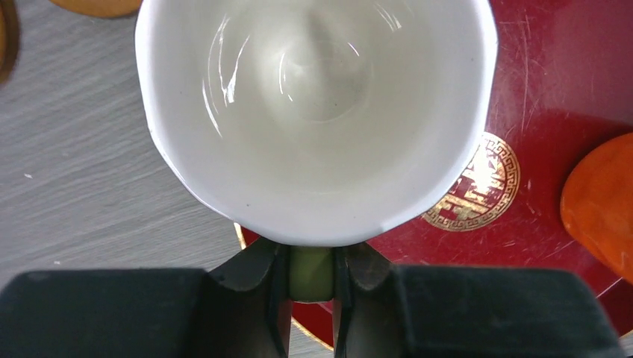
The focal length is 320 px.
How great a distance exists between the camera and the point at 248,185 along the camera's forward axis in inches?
3.32

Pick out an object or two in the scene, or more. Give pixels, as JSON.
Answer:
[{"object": "pale yellow cup", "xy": [313, 112]}]

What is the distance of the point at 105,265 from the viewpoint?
25.5 centimetres

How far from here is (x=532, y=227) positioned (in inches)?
8.67

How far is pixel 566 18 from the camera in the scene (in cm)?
17.9

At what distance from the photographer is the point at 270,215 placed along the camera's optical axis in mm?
83

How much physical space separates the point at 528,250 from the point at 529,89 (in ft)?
0.37

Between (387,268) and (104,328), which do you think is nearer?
(104,328)

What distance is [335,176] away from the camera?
0.09 meters

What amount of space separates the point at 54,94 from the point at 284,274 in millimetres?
217

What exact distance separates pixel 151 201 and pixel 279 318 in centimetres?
18.6

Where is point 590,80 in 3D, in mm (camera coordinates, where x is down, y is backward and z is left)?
(-59, -189, -163)

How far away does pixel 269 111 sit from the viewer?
104 mm

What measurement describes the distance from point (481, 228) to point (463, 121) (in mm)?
172

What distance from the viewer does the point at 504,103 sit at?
195 millimetres

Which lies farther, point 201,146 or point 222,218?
point 222,218

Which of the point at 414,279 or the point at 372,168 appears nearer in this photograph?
the point at 414,279

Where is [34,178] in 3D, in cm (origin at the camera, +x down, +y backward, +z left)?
(-0.2, -23.3, 20.6)
